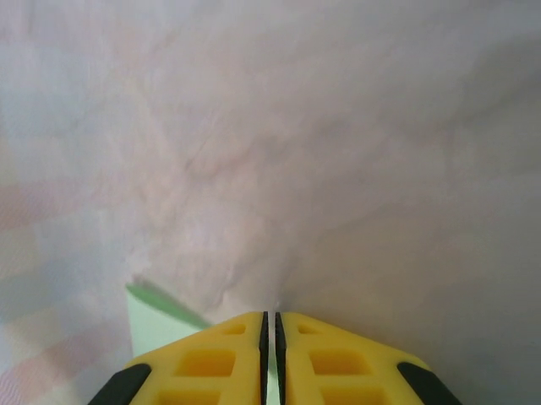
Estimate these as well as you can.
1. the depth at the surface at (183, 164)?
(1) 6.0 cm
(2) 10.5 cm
2
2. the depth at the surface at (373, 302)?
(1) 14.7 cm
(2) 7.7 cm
2
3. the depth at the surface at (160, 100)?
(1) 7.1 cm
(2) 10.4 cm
2
